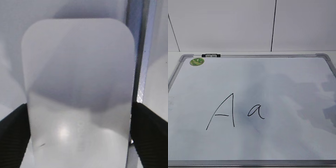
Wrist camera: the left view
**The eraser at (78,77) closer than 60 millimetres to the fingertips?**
yes

